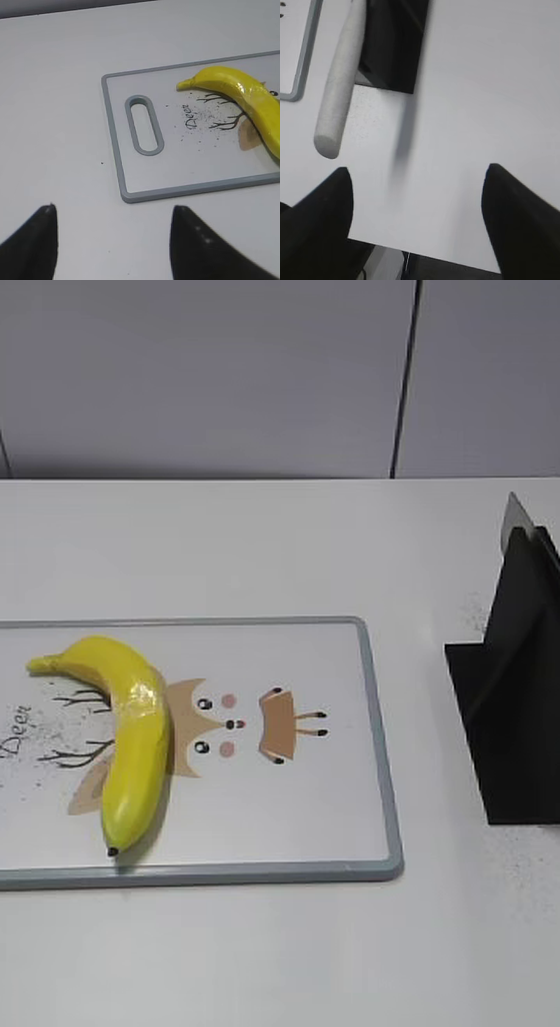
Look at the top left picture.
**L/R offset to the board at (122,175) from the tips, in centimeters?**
right by 1.4 centimeters

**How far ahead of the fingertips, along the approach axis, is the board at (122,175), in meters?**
0.254 meters

